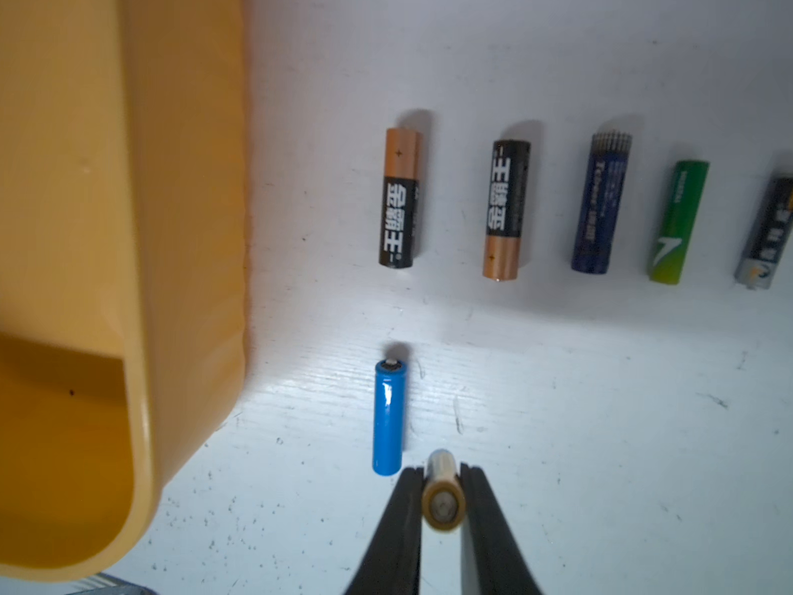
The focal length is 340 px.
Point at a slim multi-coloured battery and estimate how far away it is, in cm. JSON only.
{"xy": [611, 143], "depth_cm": 11.6}
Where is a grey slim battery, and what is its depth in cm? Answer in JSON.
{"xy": [791, 180], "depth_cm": 11.8}
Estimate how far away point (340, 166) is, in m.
0.135
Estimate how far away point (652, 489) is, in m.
0.158
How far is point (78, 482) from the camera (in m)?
0.130
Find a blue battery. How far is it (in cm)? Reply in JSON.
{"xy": [391, 371], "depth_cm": 14.3}
